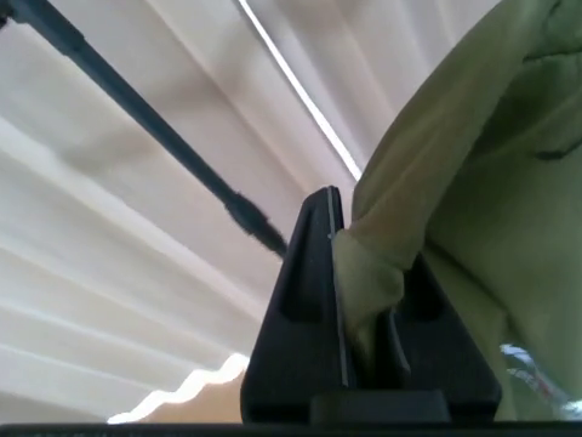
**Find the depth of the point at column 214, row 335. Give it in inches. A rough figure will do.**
41

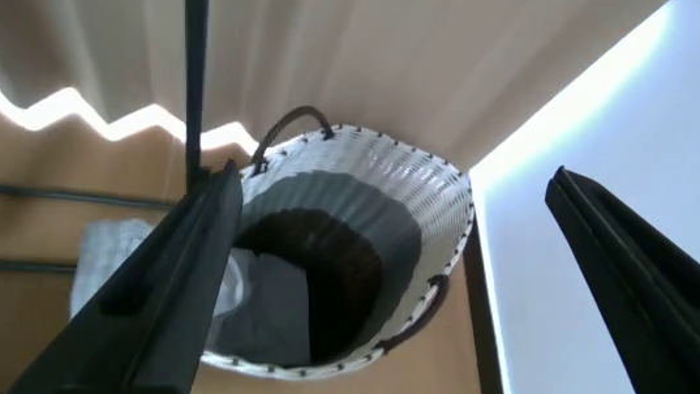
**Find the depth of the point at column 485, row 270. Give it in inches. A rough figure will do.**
42

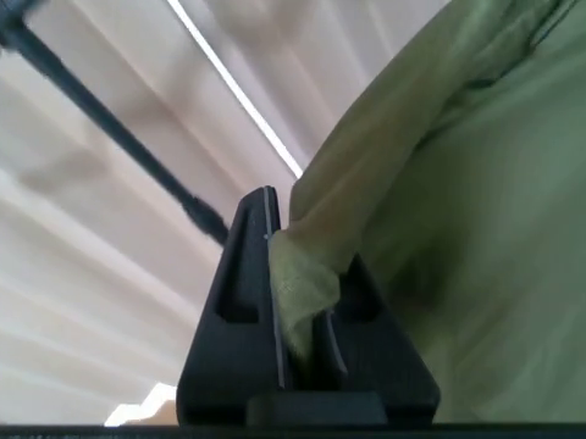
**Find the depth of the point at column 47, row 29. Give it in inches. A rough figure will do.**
20

